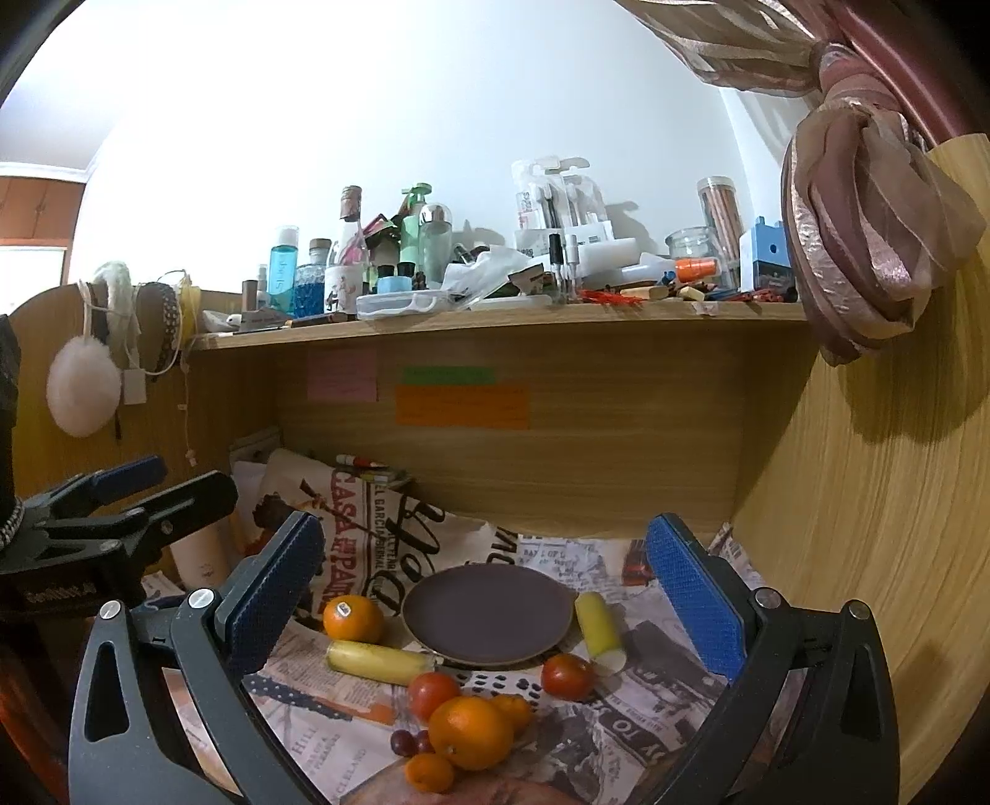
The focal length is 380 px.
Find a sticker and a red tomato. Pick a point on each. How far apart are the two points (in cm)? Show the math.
Sticker: at (421, 406), depth ≈ 57.9 cm
Red tomato: at (568, 677), depth ≈ 26.7 cm
Offset across the image ≈ 29.2 cm
Depth offset = 57.9 - 26.7 = 31.2 cm
Total distance = sqrt(offset across the image^2 + depth offset^2) = sqrt(29.2^2 + 31.2^2) = 42.7 cm
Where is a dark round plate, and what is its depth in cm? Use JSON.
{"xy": [482, 616], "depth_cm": 40.5}
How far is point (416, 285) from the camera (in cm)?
38.5
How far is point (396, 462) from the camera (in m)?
0.604
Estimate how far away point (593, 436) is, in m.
0.519
